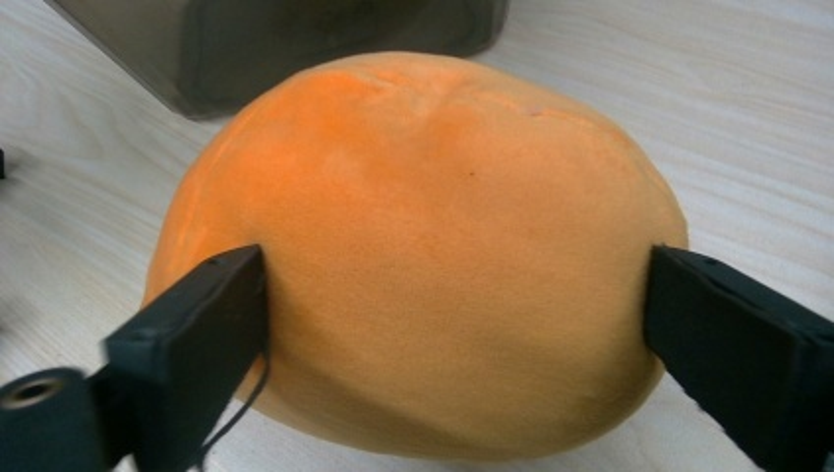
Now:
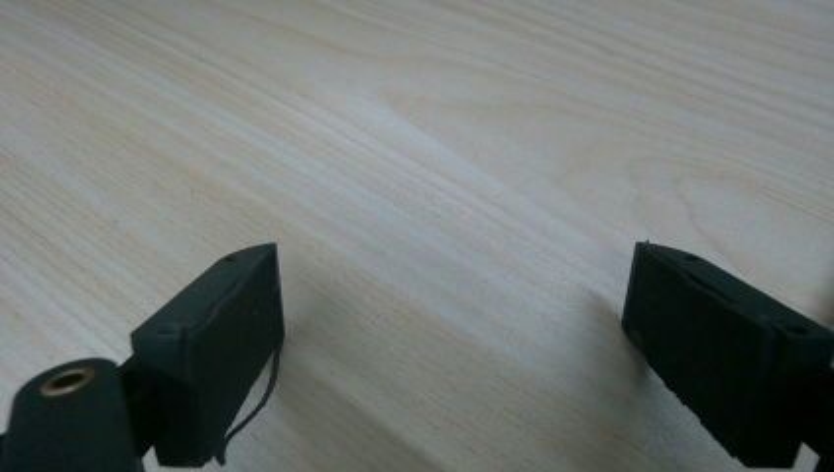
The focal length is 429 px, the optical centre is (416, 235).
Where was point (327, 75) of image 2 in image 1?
hidden
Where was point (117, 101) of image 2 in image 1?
hidden
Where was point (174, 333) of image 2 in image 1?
on the gripper
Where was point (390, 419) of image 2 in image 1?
out of view
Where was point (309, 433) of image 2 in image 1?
out of view
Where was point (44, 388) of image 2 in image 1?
on the gripper
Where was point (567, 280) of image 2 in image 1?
out of view
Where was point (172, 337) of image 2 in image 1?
on the gripper
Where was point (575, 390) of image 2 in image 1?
out of view
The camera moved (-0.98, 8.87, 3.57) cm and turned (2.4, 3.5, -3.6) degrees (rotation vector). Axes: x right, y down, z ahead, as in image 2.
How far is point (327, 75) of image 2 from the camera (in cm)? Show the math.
Same point in image 1: hidden, so can't triangulate
Estimated depth ≈ 14.5 cm
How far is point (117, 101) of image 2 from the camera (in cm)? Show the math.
Same point in image 1: hidden, so can't triangulate
Estimated depth ≈ 14.3 cm
